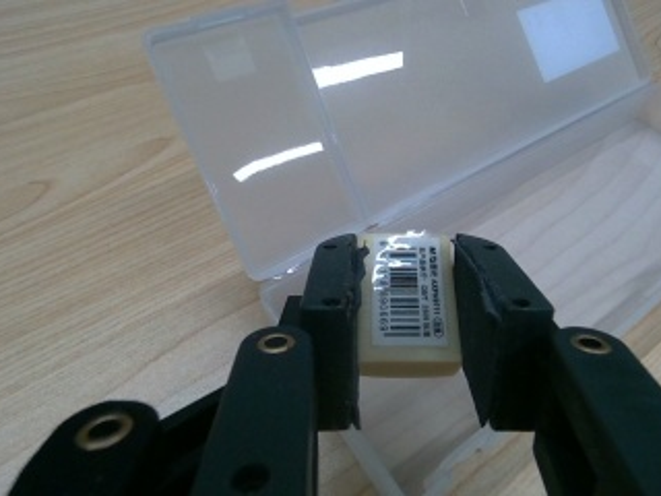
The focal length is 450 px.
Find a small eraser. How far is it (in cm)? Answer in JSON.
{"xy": [407, 323], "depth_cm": 8.9}
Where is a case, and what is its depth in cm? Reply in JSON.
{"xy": [438, 116], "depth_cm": 16.2}
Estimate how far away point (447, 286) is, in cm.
9.5
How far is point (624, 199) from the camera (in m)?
0.191
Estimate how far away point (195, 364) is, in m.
0.136
